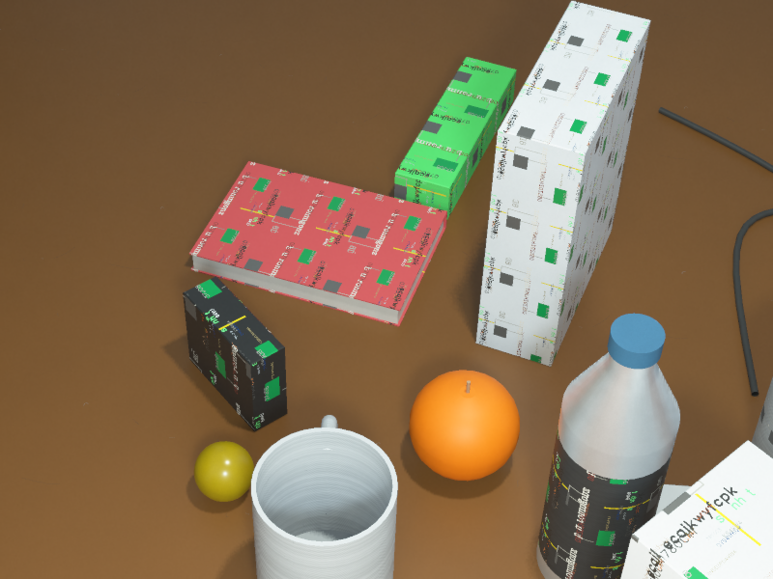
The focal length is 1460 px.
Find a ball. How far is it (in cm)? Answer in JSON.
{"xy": [223, 471], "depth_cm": 95.3}
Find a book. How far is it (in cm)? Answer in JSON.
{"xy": [321, 242], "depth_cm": 113.3}
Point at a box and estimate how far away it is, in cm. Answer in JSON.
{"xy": [456, 135], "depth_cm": 120.0}
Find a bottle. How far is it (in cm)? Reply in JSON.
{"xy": [609, 455], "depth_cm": 82.7}
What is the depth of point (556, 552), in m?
0.92
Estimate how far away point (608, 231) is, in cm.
115.7
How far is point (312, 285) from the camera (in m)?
1.10
